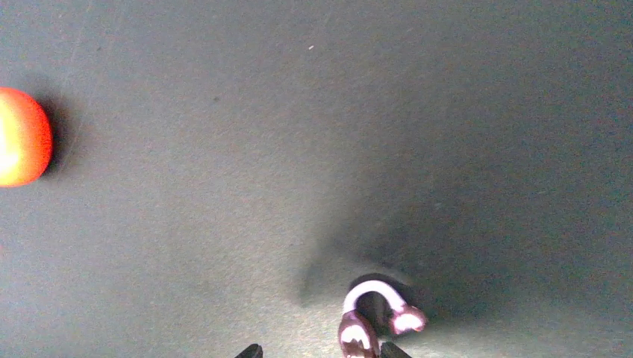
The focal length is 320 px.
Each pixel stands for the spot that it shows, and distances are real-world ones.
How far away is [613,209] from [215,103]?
136 mm

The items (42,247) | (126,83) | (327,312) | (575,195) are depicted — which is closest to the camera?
(575,195)

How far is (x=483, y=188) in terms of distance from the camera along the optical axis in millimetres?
100

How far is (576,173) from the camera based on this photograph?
3.60 inches

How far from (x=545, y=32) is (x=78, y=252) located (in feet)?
0.728

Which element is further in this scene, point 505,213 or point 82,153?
point 82,153

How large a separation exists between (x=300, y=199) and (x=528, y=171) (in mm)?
75

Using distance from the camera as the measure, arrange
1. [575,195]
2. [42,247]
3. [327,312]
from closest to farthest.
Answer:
[575,195], [327,312], [42,247]

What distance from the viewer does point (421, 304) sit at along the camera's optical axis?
11.0cm

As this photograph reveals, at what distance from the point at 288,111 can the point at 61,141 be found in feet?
0.427

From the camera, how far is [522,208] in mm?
97

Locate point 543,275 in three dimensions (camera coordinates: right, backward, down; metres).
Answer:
(0.069, -0.097, 0.029)

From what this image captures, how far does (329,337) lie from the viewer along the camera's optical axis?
123mm

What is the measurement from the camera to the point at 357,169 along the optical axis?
0.372 feet

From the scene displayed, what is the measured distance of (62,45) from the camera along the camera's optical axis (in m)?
0.160

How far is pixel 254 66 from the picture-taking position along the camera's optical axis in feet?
0.406

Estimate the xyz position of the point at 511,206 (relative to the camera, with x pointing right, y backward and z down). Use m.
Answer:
(0.061, -0.098, 0.008)

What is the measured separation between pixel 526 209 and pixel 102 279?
0.626 feet

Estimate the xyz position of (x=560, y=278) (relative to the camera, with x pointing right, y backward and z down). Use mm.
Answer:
(74, -95, 29)

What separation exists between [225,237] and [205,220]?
12mm

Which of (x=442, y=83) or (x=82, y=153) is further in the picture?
(x=82, y=153)

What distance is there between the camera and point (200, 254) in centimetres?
14.1

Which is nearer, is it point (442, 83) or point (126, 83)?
point (442, 83)
